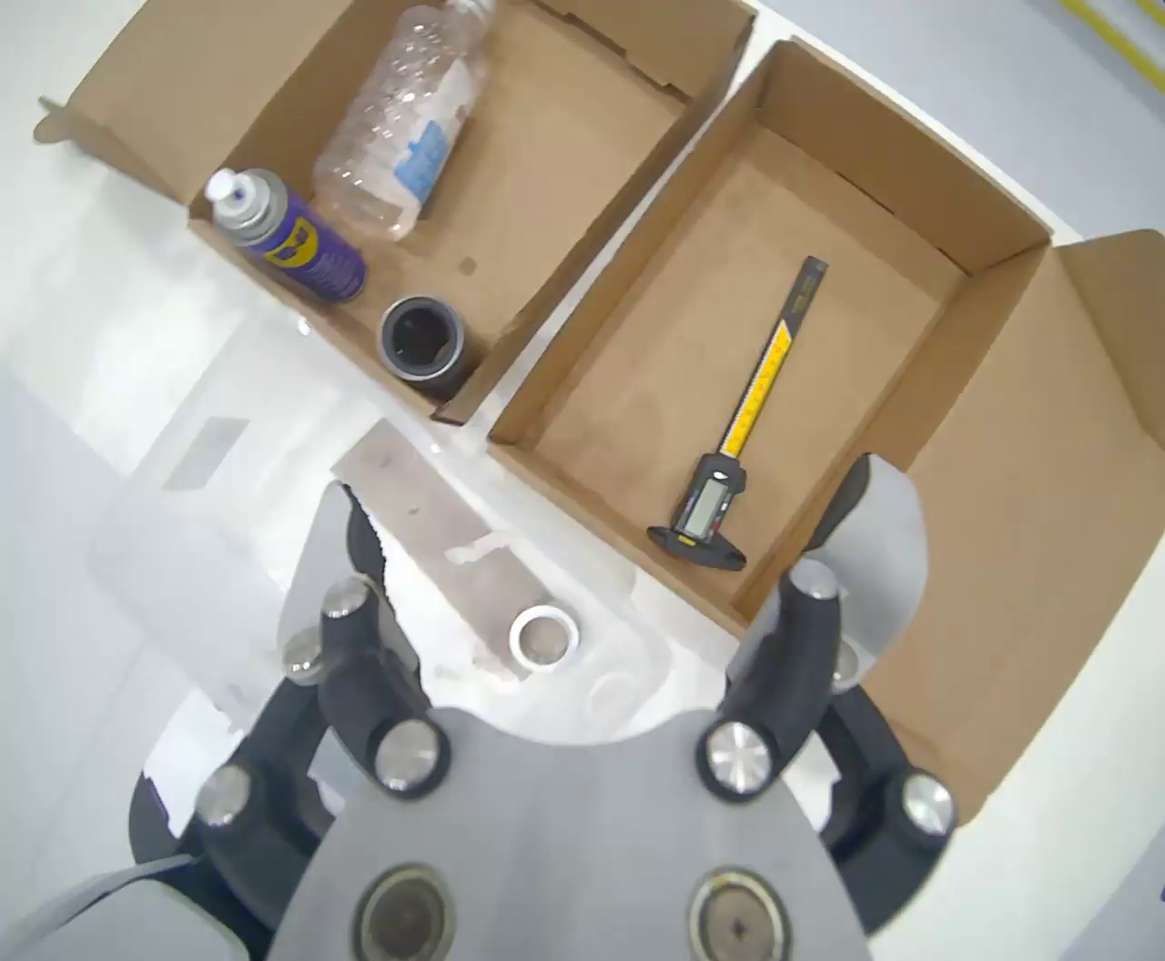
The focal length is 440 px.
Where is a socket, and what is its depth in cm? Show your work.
Location: (422, 345)
Edge pixels: (401, 379), (452, 307)
Apparent size = sqrt((452 - 401)^2 + (379 - 307)^2) = 88 px
Real size ≈ 5.1 cm
Depth = focal length * real size / apparent size = 440 * 5.1 / 88 = 25.5 cm
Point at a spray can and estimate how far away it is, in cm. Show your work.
Location: (292, 241)
Edge pixels: (215, 173), (351, 297)
Apparent size = sqrt((351 - 215)^2 + (297 - 173)^2) = 184 px
Real size ≈ 10.5 cm
Depth = focal length * real size / apparent size = 440 * 10.5 / 184 = 25.1 cm
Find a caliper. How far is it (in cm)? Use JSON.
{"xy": [757, 401], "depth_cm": 30.8}
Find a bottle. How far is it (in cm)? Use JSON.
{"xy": [403, 118], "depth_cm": 26.1}
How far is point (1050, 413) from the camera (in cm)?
26.2
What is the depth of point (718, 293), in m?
0.312
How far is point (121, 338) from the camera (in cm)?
32.7
